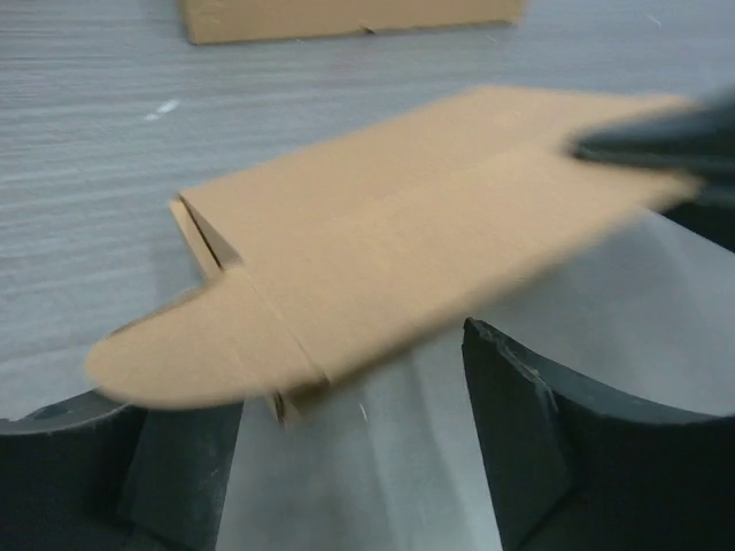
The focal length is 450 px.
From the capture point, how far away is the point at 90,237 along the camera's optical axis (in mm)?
224

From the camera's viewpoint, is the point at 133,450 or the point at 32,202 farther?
the point at 32,202

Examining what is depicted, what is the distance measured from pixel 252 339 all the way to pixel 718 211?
12.3 centimetres

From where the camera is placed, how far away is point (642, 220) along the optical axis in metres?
0.283

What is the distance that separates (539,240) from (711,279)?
0.738 ft

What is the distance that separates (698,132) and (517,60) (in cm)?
26.5

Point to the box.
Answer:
(402, 241)

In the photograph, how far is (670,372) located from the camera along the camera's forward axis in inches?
9.15

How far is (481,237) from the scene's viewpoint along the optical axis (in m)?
0.115

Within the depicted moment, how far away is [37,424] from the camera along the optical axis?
0.066m

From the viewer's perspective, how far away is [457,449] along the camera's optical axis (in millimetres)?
199

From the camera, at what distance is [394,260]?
0.113 m

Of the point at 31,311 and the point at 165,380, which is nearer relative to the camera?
the point at 165,380

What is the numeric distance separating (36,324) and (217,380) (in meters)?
0.162

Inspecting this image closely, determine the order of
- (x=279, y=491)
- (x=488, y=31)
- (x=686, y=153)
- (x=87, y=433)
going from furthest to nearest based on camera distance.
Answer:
(x=488, y=31), (x=279, y=491), (x=686, y=153), (x=87, y=433)

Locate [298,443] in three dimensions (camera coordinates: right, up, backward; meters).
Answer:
(-0.030, -0.071, -0.191)

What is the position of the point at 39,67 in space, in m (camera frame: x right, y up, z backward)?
(-0.202, 0.130, -0.274)

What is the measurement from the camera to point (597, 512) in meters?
0.065
